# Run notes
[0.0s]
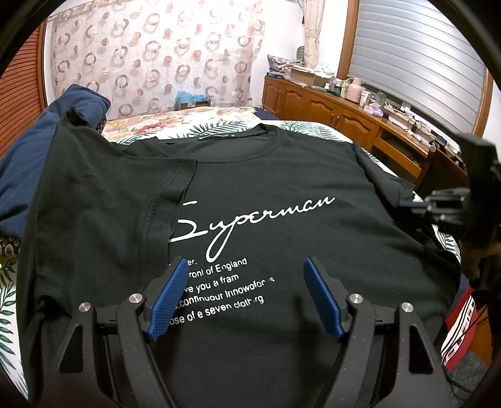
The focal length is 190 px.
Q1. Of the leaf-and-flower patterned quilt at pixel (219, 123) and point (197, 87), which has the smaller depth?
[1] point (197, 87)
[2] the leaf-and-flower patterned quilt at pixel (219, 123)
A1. [2] the leaf-and-flower patterned quilt at pixel (219, 123)

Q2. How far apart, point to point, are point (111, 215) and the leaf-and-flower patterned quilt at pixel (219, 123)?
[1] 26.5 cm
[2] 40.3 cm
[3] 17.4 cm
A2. [1] 26.5 cm

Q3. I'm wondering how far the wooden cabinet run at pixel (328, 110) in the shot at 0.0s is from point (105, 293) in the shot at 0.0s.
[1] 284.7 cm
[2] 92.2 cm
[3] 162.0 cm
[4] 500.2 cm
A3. [3] 162.0 cm

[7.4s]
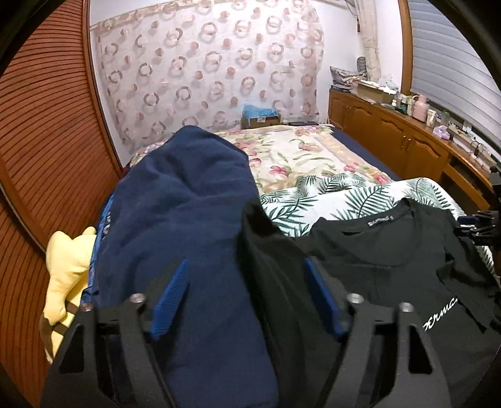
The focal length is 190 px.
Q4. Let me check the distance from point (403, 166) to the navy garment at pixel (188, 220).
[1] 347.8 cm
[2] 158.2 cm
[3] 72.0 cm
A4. [2] 158.2 cm

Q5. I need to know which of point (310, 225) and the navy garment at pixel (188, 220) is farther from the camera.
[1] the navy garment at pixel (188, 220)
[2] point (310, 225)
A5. [2] point (310, 225)

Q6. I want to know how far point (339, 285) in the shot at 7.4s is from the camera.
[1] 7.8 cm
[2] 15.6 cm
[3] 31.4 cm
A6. [1] 7.8 cm

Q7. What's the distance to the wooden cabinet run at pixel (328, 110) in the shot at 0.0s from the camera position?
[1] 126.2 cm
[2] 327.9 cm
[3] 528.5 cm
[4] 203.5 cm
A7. [1] 126.2 cm

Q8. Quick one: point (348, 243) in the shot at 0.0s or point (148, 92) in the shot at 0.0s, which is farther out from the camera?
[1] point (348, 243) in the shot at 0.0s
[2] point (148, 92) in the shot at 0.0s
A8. [2] point (148, 92) in the shot at 0.0s

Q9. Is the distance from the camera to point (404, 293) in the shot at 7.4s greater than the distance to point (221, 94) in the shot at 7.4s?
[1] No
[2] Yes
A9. [1] No

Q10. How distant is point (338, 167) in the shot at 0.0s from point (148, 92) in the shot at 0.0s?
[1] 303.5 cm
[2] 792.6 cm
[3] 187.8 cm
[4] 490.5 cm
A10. [3] 187.8 cm

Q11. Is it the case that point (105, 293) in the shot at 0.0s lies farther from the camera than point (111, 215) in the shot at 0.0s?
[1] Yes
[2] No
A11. [2] No

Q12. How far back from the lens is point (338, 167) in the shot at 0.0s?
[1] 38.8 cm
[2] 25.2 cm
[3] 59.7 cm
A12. [2] 25.2 cm

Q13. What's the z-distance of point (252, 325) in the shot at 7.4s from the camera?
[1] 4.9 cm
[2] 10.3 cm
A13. [2] 10.3 cm

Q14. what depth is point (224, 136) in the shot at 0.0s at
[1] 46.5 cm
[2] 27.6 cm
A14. [2] 27.6 cm

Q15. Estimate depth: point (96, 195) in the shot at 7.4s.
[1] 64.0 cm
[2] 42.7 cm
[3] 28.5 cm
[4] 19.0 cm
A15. [1] 64.0 cm

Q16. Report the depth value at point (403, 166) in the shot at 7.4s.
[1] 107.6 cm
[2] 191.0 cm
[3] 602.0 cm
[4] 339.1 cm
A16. [1] 107.6 cm

